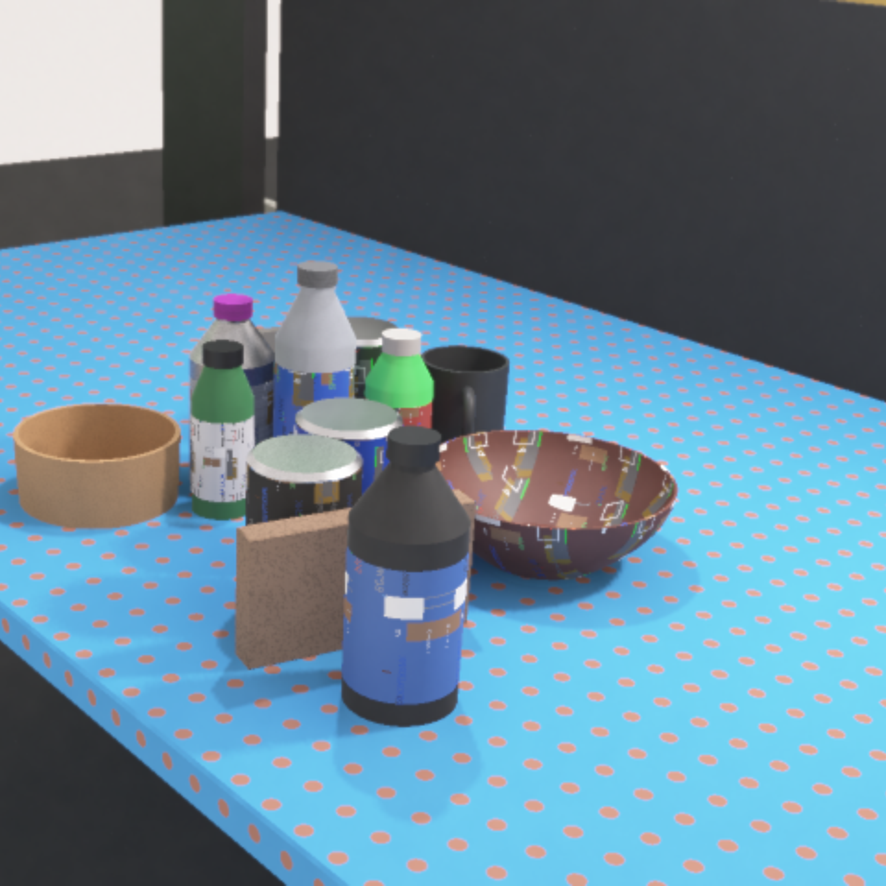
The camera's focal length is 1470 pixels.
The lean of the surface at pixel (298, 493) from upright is 0 degrees.
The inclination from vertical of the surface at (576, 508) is 49 degrees.
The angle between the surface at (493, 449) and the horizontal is 69 degrees.
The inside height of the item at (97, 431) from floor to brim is 5.2 cm.
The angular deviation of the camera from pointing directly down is 69 degrees.
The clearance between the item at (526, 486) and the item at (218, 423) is 12.9 cm.
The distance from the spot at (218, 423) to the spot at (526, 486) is 24.1 cm.
